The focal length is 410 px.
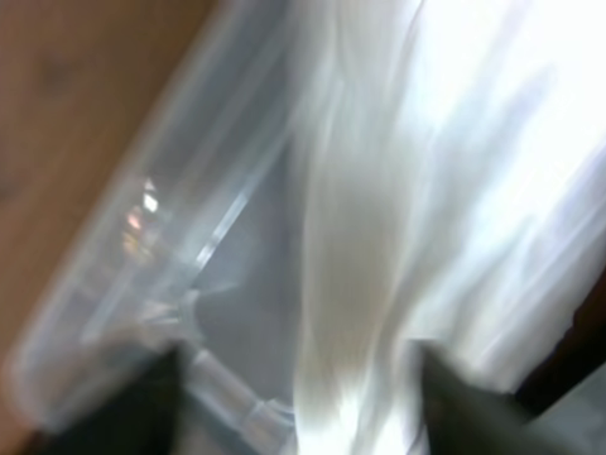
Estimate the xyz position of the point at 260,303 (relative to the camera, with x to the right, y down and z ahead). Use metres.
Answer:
(-0.025, 0.045, 0.240)

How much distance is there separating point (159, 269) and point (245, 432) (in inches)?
4.40

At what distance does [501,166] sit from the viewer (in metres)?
0.207

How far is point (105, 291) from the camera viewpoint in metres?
0.268

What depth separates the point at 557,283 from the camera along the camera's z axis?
8.04 inches

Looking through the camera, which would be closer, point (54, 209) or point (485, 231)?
point (485, 231)

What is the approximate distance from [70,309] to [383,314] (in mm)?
210

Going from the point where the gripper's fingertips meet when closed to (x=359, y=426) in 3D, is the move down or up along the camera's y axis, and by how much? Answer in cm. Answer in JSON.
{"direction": "down", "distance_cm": 7.6}

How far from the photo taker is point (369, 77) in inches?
8.72

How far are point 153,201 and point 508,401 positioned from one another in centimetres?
23.1

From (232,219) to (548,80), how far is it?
181 millimetres

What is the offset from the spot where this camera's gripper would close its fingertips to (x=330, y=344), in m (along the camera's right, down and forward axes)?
(0.017, 0.030, 0.131)

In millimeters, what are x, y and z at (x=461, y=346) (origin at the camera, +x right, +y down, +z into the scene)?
(83, 62, 215)

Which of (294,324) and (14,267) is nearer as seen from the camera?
(294,324)

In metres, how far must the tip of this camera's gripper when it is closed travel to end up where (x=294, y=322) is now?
0.141

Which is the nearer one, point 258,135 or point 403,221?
point 403,221

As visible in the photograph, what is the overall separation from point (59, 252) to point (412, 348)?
9.33 inches

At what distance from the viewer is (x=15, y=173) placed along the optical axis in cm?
28.5

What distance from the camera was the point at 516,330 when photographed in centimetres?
20.9

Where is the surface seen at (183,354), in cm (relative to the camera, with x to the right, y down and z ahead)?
(-7.3, 7.8, 24.9)

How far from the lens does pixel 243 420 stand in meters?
0.242

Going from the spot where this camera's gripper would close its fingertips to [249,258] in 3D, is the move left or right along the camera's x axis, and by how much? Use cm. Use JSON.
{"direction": "left", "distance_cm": 3.0}

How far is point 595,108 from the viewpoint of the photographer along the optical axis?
0.198 m

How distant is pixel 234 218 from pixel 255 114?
0.205 ft

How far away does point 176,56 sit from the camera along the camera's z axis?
0.832ft
